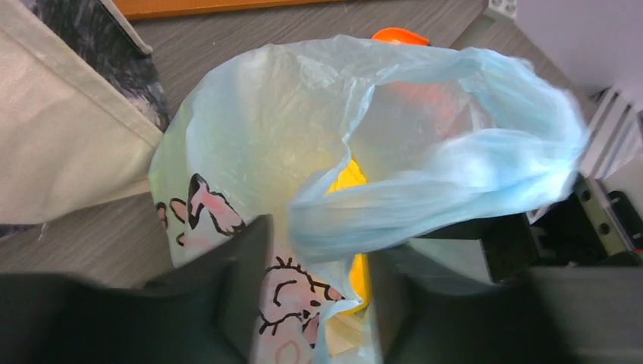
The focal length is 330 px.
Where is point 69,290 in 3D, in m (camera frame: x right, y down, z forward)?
(-0.028, 0.012, 0.036)

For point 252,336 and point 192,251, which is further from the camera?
point 192,251

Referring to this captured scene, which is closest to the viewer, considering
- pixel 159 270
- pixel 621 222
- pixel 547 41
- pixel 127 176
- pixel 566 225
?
pixel 621 222

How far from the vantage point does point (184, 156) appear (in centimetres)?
23.8

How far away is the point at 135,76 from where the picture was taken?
12.83 inches

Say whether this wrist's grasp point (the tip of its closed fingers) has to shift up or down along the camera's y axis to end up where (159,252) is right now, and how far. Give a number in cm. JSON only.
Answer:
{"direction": "down", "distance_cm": 4.8}

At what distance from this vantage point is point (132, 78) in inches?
12.59

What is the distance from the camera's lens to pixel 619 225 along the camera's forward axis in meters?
0.16

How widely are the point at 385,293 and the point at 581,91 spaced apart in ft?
2.07

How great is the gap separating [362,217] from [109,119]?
19.2 cm

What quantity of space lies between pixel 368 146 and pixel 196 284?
0.24 metres

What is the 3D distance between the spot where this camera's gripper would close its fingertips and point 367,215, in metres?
0.05

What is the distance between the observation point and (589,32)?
515 millimetres

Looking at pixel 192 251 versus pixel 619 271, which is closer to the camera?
pixel 619 271

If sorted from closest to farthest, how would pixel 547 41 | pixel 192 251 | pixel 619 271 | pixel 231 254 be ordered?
pixel 619 271, pixel 231 254, pixel 192 251, pixel 547 41

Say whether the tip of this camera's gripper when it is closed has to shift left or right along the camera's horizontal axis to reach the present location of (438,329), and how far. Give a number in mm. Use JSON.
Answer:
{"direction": "right", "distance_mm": 24}

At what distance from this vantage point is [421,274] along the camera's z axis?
0.08 metres

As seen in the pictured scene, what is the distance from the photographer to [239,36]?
0.40 m

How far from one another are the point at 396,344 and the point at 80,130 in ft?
0.69

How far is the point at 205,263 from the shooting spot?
0.09m

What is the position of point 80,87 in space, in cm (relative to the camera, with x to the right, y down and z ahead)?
(-13.0, -5.1, 17.5)

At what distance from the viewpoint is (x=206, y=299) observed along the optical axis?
7.0 centimetres

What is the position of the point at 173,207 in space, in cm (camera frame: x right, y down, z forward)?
(-11.4, 1.9, 25.0)

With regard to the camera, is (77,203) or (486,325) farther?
(77,203)

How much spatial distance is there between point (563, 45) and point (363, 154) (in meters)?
0.50

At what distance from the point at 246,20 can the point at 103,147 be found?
0.849ft

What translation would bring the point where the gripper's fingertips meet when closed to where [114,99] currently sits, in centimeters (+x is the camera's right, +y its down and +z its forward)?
(-12.3, -6.9, 4.9)
